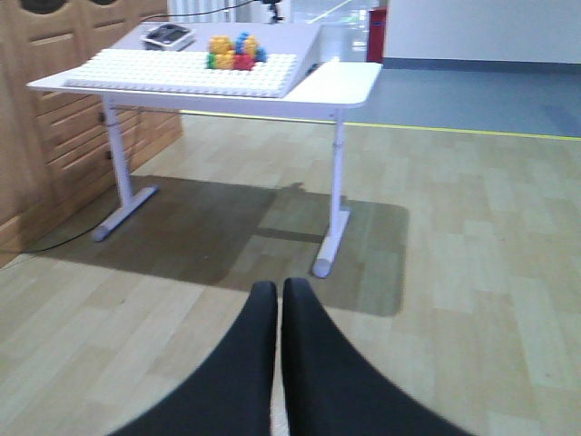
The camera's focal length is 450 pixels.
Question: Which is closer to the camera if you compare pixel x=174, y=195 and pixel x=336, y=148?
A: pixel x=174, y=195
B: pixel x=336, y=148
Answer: B

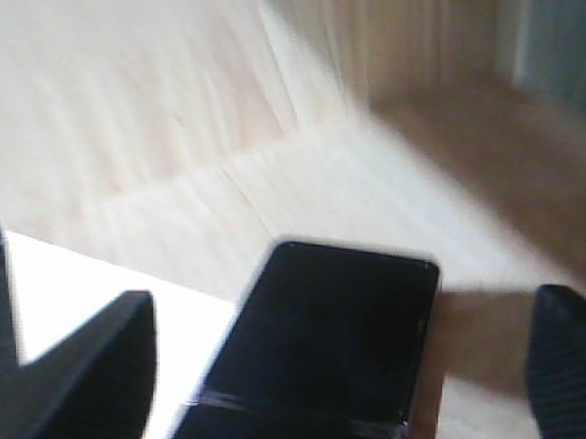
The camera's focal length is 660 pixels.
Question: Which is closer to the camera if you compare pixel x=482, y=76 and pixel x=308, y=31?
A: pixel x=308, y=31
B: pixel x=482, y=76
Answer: A

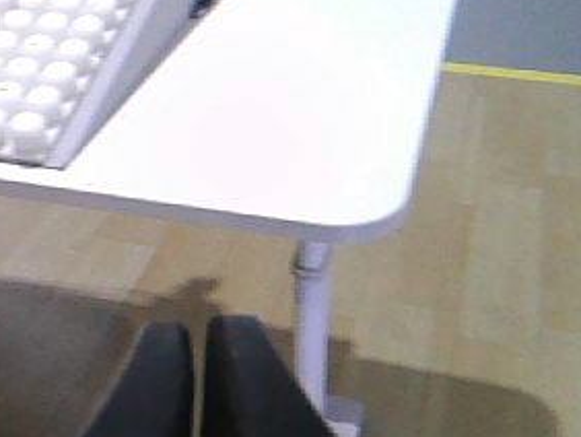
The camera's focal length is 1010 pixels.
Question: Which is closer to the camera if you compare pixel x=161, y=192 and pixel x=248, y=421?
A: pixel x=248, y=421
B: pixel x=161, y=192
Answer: A

